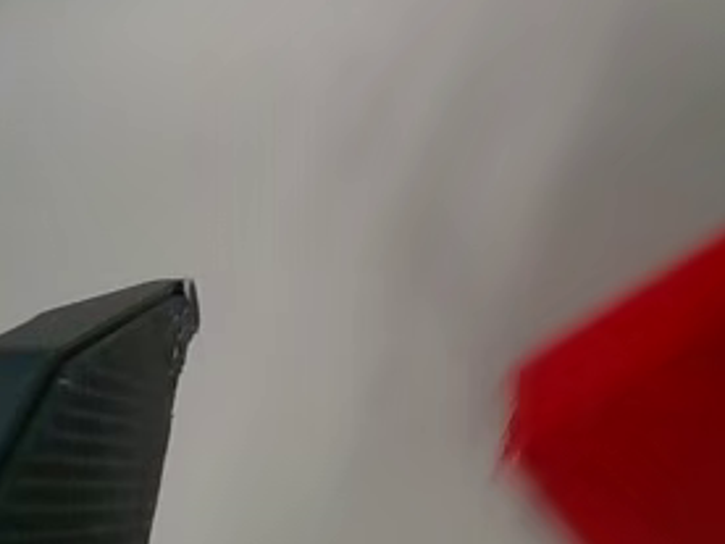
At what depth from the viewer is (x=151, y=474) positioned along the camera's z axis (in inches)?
3.74

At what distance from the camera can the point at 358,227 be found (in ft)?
0.74

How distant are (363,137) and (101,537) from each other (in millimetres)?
167

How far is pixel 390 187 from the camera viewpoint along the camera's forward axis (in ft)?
0.76

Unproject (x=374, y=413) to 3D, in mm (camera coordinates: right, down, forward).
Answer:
(3, 27, 203)

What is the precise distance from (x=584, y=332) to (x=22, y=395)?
13.1 cm

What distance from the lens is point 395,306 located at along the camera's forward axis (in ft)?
0.70

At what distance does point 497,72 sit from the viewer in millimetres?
245

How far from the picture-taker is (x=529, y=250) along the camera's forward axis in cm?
21.4

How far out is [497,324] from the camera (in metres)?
0.21

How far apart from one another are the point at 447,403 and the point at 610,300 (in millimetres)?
39

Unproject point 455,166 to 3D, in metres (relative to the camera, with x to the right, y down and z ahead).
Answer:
(0.021, -0.024, 0.231)

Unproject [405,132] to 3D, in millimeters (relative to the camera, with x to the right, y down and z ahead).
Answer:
(10, -32, 239)

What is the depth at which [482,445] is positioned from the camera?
0.20m

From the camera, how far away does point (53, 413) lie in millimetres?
74
